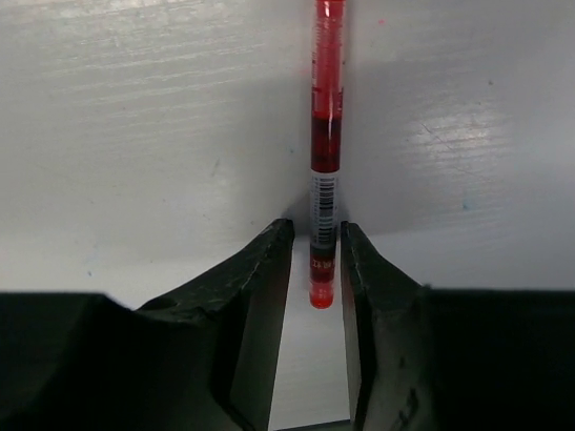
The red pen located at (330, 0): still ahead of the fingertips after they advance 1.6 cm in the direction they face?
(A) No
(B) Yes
(B)
